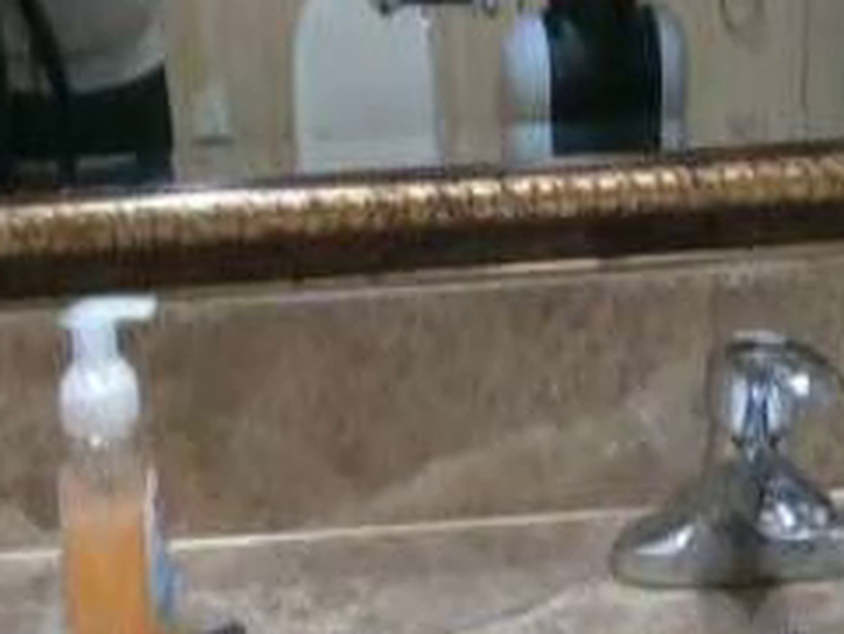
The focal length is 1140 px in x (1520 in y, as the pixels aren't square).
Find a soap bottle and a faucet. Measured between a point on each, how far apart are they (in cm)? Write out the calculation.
Soap bottle: at (106, 492), depth ~ 55.8 cm
Faucet: at (751, 520), depth ~ 66.0 cm
Difference in the image plane ~ 34.3 cm
Depth difference = 66.0 - 55.8 = 10.2 cm
Total distance = sqrt(difference in the image plane**2 + depth difference**2) = sqrt(34.3**2 + 10.2**2) = 35.8 cm
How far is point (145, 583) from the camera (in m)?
0.56
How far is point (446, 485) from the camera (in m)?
0.71
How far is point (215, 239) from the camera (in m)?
0.64
